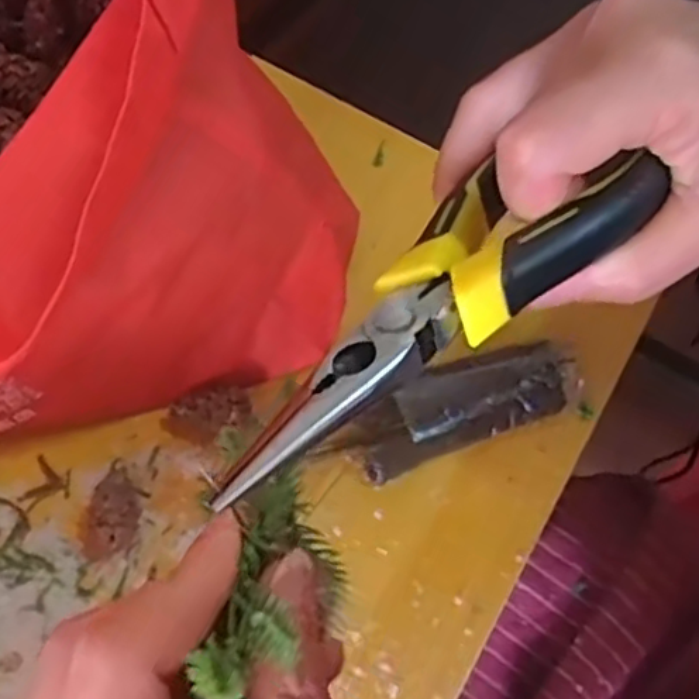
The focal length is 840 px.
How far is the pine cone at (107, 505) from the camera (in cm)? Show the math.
Endpoints: (123, 465), (89, 562)
Actual span: about 4.4 cm
Apparent span = sqrt((123 - 89)^2 + (562 - 465)^2) = 103 px
Distance from the camera = focal length * actual span / apparent span = 840 * 4.4 / 103 = 35.9 cm
